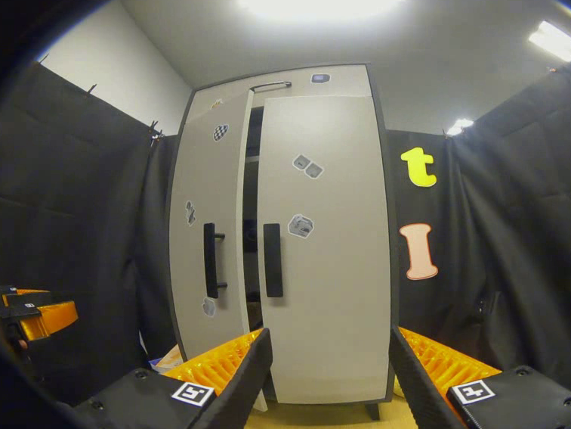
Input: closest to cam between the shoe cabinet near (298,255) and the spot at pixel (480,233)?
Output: the shoe cabinet near (298,255)
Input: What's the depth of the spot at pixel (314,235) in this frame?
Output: 41 centimetres
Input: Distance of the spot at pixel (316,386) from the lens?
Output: 36 centimetres
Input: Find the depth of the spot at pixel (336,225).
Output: 42 centimetres
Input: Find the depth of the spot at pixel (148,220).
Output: 120 centimetres
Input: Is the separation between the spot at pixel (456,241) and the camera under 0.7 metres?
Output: no
